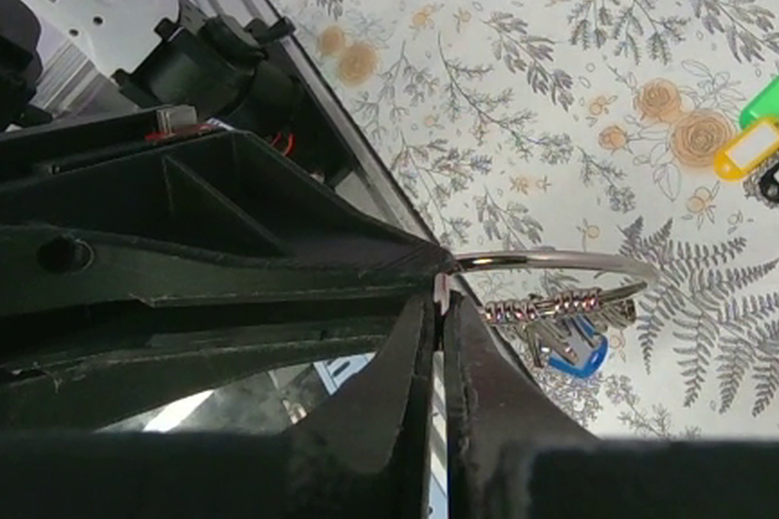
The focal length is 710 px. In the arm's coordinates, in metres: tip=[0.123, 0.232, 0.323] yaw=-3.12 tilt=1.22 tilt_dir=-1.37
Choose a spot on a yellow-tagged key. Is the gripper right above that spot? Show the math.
Yellow-tagged key: at (767, 134)
Where the gripper would land: (688, 392)
Offset right in the picture ≈ 0.063 m
Offset up in the picture ≈ 0.151 m
Picture right, in the arm's axes = (cos(yaw), sin(yaw)) = (cos(-3.12), sin(-3.12)) = (-1.000, -0.022)
Picture up, in the arm's axes = (-sin(yaw), cos(yaw)) = (0.022, -1.000)
Move = offset right · picture right + offset up · picture up = 0.063 · (-1.000, -0.022) + 0.151 · (0.022, -1.000) = (-0.060, -0.152) m
New position = tip + move = (0.123, 0.232) + (-0.060, -0.152) = (0.063, 0.080) m
Distance to move = √((-0.060)² + (-0.152)²) = 0.163 m
Lined up (within 0.02 m)? 0.163 ≥ 0.02, so no
